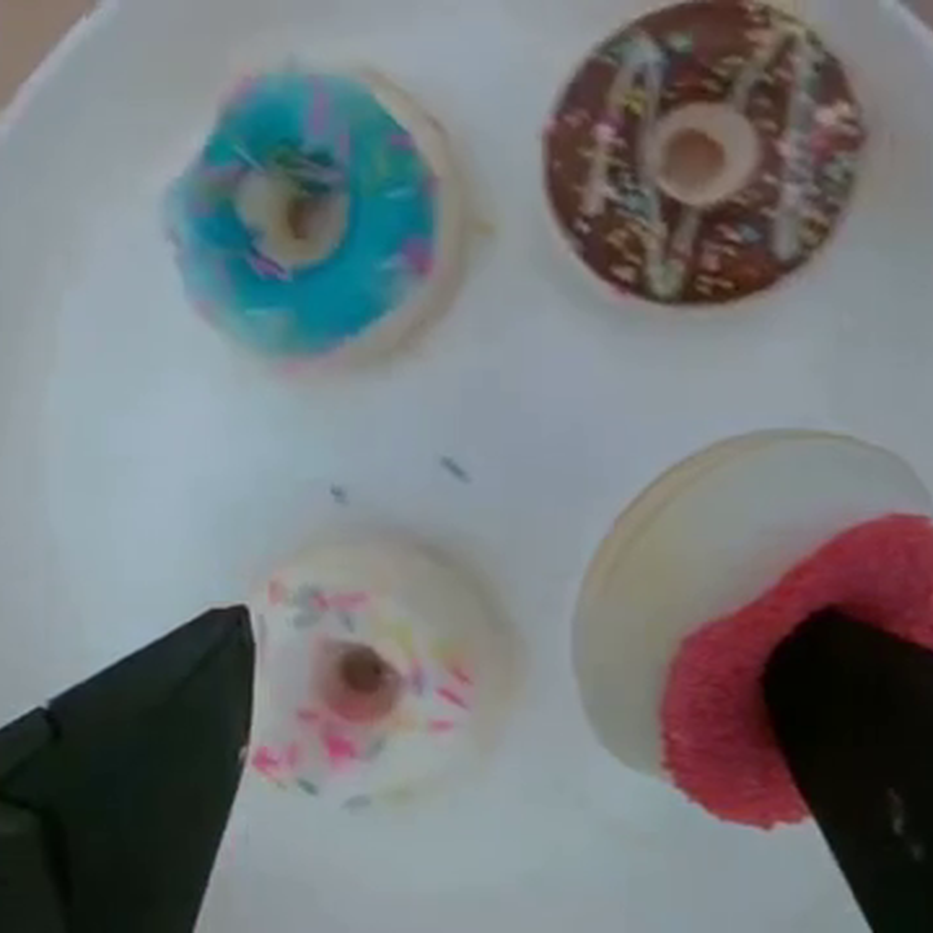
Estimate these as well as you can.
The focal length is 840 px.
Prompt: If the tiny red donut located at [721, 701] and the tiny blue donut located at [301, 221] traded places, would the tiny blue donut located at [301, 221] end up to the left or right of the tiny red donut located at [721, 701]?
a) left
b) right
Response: b) right

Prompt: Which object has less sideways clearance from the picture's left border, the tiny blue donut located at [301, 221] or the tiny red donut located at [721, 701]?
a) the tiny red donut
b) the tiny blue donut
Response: b) the tiny blue donut

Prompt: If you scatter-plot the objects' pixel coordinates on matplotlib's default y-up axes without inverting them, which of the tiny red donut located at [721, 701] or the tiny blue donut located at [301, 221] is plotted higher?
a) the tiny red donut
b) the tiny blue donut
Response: a) the tiny red donut

